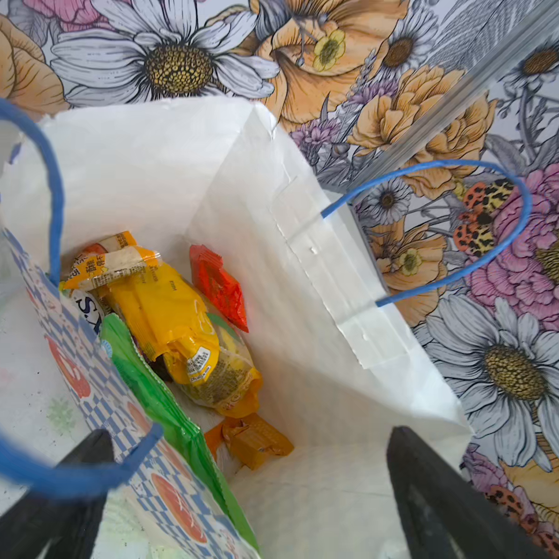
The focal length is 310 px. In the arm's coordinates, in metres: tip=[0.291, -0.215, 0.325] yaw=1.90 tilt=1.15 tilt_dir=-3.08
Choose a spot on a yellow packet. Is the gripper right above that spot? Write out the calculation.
Yellow packet: pixel (166, 310)
Going straight down, the gripper lands at: (93, 490)
Gap right in the picture ≈ 0.007 m
Gap up in the picture ≈ 0.122 m
Picture right, in the arm's axes = (cos(yaw), sin(yaw)) = (cos(1.90), sin(1.90)) = (-0.323, 0.946)
Picture up, in the arm's axes = (-sin(yaw), cos(yaw)) = (-0.946, -0.323)
Move = gap right × picture right + gap up × picture up = 0.007 × (-0.323, 0.946) + 0.122 × (-0.946, -0.323) = (-0.118, -0.033) m
Target = tip + move = (0.291, -0.215) + (-0.118, -0.033) = (0.173, -0.248) m
Distance to move = √((-0.118)² + (-0.033)²) = 0.123 m
Lined up (within 0.02 m)? 0.123 ≥ 0.02, so no
